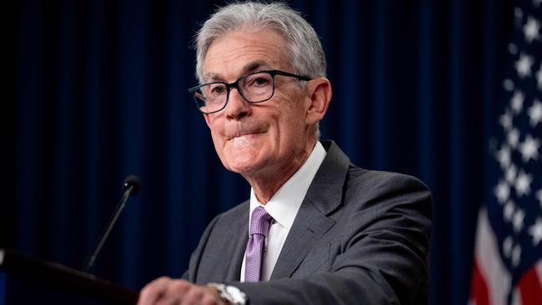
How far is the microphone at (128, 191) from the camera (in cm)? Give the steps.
Edges: (136, 175), (88, 272)
Physical size across the line of sight ≈ 14.3 cm
Apparent size = √((136 - 88)² + (272 - 175)²) = 108 px
Focal length ≈ 2250 px
Distance from the camera = focal length × physical size / apparent size = 2250 × 14.3 / 108 = 297.9 cm
